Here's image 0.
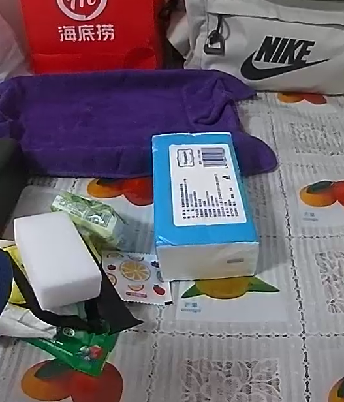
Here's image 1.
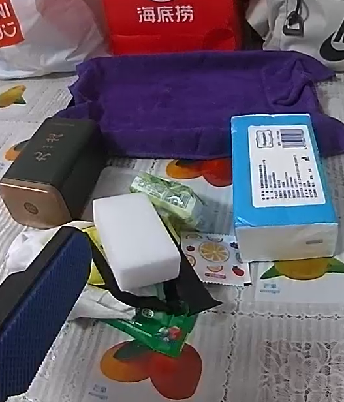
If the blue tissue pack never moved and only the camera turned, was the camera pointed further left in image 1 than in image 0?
yes
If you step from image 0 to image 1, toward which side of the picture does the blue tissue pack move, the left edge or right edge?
right edge
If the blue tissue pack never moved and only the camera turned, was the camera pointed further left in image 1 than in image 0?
yes
